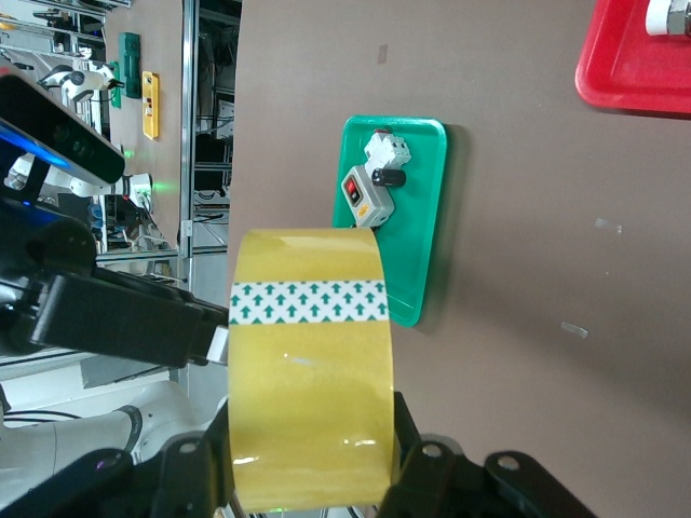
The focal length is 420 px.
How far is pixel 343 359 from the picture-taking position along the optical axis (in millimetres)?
123

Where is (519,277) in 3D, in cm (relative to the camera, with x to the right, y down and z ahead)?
(22.7, 2.3, 55.0)

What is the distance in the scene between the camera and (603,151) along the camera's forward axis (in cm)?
45.5

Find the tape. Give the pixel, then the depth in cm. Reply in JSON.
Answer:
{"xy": [308, 377], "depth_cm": 12.2}

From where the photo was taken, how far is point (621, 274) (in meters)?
0.450

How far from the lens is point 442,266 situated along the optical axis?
0.660 meters

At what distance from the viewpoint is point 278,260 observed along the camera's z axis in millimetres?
137

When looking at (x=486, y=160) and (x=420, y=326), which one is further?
(x=420, y=326)

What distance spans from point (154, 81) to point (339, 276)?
244.0 centimetres

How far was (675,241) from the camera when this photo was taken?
1.339 feet

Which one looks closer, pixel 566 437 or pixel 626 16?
pixel 626 16

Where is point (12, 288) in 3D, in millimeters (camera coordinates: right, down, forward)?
(-171, 14, 211)

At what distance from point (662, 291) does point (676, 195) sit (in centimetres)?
9.6

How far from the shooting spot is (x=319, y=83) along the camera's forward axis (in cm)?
90.8

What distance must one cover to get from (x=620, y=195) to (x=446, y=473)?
1.478 feet

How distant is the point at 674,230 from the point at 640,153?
0.278 ft

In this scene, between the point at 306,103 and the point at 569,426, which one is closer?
the point at 569,426

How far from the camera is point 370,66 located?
2.496ft
